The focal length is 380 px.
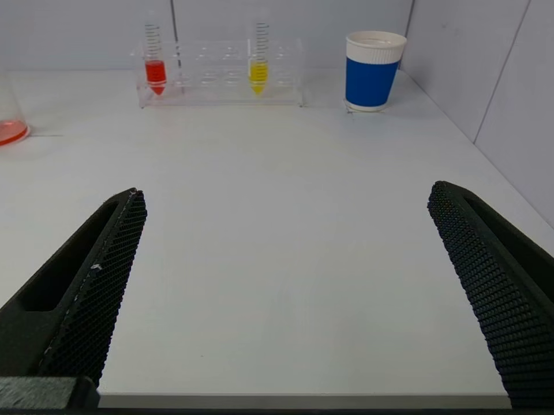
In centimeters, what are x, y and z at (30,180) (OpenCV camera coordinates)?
(-25.8, -2.8, 37.9)

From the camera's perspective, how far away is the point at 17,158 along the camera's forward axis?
41.5 centimetres

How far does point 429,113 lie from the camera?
0.530 m

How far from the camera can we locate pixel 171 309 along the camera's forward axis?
257mm

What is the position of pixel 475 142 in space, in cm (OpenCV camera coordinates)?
(23.4, -7.7, 45.5)

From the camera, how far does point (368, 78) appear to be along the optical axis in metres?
0.496

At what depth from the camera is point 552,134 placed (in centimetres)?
33.9

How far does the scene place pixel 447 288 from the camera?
0.279 metres

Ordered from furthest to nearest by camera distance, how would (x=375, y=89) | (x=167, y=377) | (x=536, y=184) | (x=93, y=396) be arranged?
(x=375, y=89)
(x=536, y=184)
(x=167, y=377)
(x=93, y=396)

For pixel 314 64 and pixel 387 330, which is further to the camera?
pixel 314 64

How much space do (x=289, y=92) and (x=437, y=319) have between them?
397 mm

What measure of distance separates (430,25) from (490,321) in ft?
1.935

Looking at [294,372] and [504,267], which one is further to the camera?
[294,372]

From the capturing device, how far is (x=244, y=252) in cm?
30.4

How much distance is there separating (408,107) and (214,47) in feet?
1.139

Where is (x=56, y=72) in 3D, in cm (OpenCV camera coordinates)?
(-39.7, -24.2, 65.5)

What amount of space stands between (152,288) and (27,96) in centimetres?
47.8

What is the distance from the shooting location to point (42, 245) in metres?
0.304

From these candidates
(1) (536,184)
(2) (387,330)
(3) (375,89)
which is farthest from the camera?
(3) (375,89)

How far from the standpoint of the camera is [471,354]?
0.237 meters

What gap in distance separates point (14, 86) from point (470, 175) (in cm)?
68.4

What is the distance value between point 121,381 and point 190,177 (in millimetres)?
222

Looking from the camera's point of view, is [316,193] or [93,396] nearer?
[93,396]
